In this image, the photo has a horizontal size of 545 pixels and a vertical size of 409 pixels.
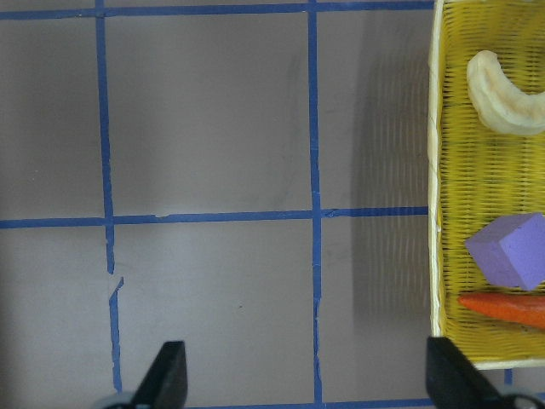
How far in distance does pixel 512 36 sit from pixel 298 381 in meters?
0.472

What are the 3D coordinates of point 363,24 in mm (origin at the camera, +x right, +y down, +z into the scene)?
(102, -208, 451)

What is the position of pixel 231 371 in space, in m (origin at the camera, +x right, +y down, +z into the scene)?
(-0.052, 0.202, 0.482)

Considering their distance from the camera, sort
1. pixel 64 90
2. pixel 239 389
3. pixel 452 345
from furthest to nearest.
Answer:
pixel 239 389, pixel 64 90, pixel 452 345

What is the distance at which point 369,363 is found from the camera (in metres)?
0.483

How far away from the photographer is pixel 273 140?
0.460 meters

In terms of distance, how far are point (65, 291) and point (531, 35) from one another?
61.5 cm

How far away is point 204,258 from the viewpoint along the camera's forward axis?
470 millimetres

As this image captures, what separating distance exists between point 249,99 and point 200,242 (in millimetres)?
177

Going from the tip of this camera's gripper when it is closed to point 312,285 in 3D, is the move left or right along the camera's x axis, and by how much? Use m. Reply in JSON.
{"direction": "right", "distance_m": 0.035}

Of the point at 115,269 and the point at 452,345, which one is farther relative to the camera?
the point at 115,269

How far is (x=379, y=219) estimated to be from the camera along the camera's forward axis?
47.0 cm

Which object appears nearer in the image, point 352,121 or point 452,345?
point 452,345

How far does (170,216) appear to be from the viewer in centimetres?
46.5

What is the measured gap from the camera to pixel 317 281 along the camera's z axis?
0.474 m

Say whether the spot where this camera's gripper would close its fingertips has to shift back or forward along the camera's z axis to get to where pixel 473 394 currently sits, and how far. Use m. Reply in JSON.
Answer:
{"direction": "back", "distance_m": 0.050}

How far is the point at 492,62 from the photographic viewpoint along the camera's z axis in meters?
0.420

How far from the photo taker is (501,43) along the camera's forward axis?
445mm

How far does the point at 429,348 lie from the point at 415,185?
0.352m

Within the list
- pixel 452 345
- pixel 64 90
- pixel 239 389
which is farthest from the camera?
pixel 239 389

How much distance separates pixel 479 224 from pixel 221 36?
14.57 inches

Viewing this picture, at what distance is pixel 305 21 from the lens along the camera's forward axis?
0.450m

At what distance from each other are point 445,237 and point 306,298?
178 mm

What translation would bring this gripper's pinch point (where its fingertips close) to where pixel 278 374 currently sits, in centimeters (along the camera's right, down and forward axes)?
(-0.6, 14.8, 32.2)

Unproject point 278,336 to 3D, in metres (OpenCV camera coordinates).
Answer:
(0.006, 0.159, 0.479)

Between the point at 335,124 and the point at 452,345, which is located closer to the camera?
the point at 452,345

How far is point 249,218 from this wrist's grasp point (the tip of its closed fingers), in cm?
31.2
